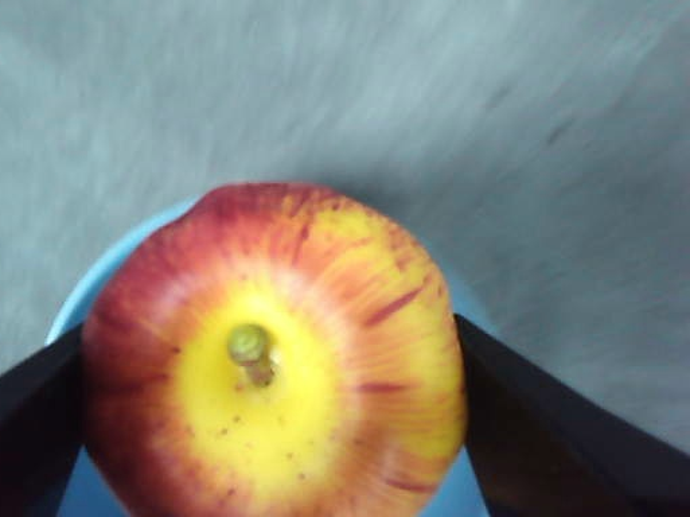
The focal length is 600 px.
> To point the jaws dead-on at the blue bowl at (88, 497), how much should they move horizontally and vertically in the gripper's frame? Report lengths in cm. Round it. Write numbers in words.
Left five centimetres, down six centimetres.
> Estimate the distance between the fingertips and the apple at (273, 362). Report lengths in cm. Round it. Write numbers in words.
Three centimetres.
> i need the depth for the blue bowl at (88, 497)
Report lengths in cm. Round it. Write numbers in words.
Sixteen centimetres.
